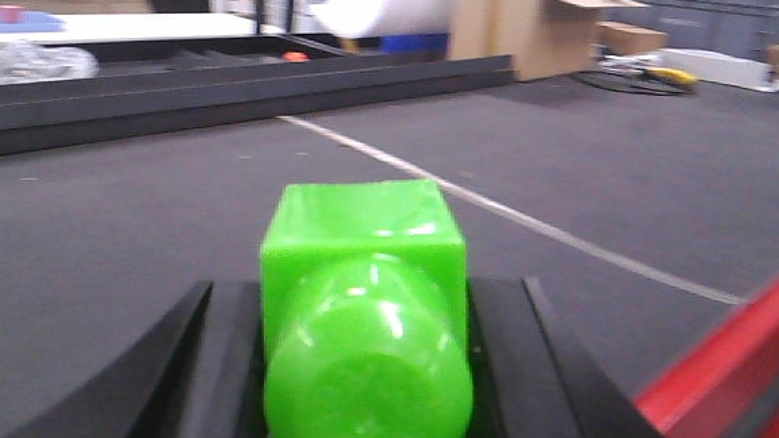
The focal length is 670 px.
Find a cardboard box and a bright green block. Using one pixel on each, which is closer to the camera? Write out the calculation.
Cardboard box: pixel (533, 22), depth ≈ 176.7 cm
Bright green block: pixel (364, 285), depth ≈ 9.8 cm
Comparison: 9.8 < 176.7
Answer: bright green block
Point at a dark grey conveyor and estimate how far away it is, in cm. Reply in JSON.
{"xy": [102, 231], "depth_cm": 80.2}
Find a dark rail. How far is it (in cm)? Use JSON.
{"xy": [207, 95], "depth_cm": 122.1}
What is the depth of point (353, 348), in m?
0.091
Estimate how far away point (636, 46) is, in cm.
236.8
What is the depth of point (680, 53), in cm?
211.7
